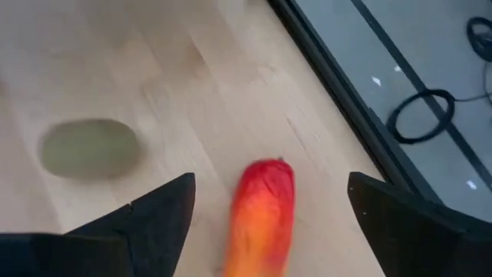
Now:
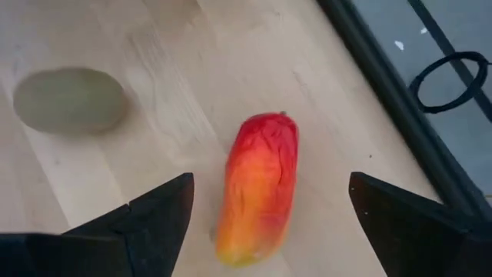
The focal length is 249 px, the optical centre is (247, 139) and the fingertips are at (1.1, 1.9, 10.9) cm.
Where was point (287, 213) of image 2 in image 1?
[287, 251]
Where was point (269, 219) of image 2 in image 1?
[272, 258]
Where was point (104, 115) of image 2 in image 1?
[119, 162]
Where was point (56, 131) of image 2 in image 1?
[73, 176]
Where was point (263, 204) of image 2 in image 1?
[266, 244]
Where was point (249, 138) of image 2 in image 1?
[252, 183]
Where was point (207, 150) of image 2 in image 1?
[211, 191]
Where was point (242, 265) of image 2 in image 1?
out of view
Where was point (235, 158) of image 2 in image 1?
[239, 201]
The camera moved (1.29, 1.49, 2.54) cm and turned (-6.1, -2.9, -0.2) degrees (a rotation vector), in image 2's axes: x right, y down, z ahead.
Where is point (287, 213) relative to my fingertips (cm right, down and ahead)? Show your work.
Match in image 1: (287, 251)
Lens distortion: small
With the camera's turn undone = (287, 251) rotated by (6.1, 2.9, 0.2) degrees = (298, 221)
Parallax in x = 298 − 287 = 11 px
Pixels from centre = 298 − 247 = 51 px
Depth = (focal length × move right − pixels from centre × move ahead) ÷ parallax = (249 × 1.29 − 51 × 2.54) ÷ 11 = (321.21 − 129.54) ÷ 11 = 191.67 ÷ 11 = 17.4 cm
Right of the camera = (x − centre x) × depth ÷ focal length = (287 − 247) × 17.4 ÷ 249 = 2.8 cm
Down from the camera = (y − centre y) × depth ÷ focal length = (213 − 139) × 17.4 ÷ 249 = 5.2 cm
Offset = (right, down, depth) − fingertips = (2.8, 5.2, 17.4) − (1.1, 1.9, 10.9) = (1.7, 3.3, 6.5) cm
Between the fingers? no
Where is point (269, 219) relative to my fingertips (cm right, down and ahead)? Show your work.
Match in image 1: (272, 258)
Lens distortion: small
With the camera's turn undone = (272, 258) rotated by (6.1, 2.9, 0.2) degrees = (283, 228)
Parallax in x = 283 − 269 = 14 px
Pixels from centre = 283 − 247 = 36 px
Depth = (focal length × move right − pixels from centre × move ahead) ÷ parallax = (249 × 1.29 − 36 × 2.54) ÷ 14 = (321.21 − 91.44) ÷ 14 = 229.77 ÷ 14 = 16.4 cm
Right of the camera = (x − centre x) × depth ÷ focal length = (269 − 247) × 16.4 ÷ 249 = 1.4 cm
Down from the camera = (y − centre y) × depth ÷ focal length = (219 − 139) × 16.4 ÷ 249 = 5.3 cm
Offset = (right, down, depth) − fingertips = (1.4, 5.3, 16.4) − (1.1, 1.9, 10.9) = (0.3, 3.4, 5.5) cm
Between the fingers? no
